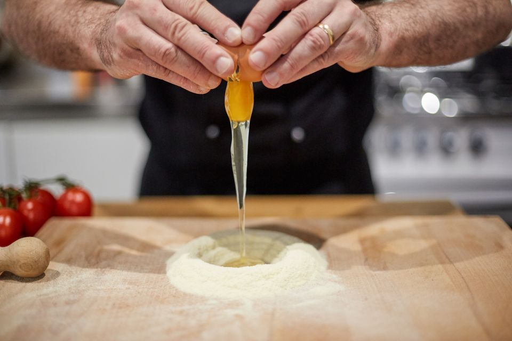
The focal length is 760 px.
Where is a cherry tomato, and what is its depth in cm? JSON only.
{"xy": [33, 215], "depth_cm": 86.9}
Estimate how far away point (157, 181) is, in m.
1.054
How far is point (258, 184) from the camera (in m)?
1.016
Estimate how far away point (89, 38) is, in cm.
79.1
